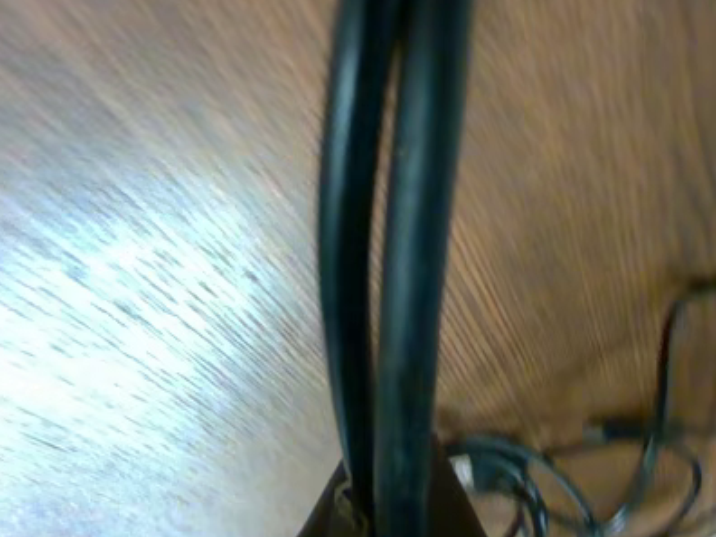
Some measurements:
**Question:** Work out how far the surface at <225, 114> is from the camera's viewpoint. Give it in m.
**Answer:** Looks like 0.11 m.

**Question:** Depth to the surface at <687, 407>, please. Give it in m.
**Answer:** Roughly 0.23 m.

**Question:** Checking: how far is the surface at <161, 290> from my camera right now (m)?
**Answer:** About 0.14 m.

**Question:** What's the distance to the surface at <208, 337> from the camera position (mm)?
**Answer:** Looks like 153 mm.

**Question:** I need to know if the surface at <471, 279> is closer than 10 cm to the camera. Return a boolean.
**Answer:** False

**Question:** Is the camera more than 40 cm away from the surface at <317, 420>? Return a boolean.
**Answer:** False

